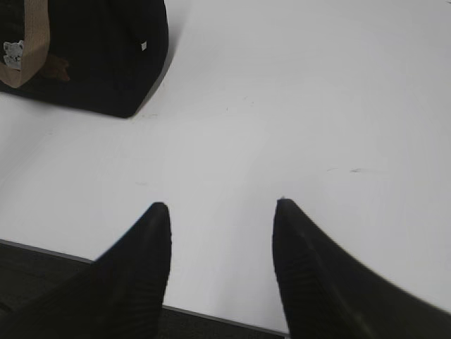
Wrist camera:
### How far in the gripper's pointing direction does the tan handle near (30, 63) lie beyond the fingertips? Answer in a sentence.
The axial distance from the jaws to the tan handle near (30, 63) is 33.2cm.

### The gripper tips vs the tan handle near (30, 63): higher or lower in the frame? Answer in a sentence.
In the frame, the gripper tips appear lower than the tan handle near (30, 63).

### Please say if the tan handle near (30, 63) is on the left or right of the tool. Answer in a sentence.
Measured against the claw, the tan handle near (30, 63) lies left.

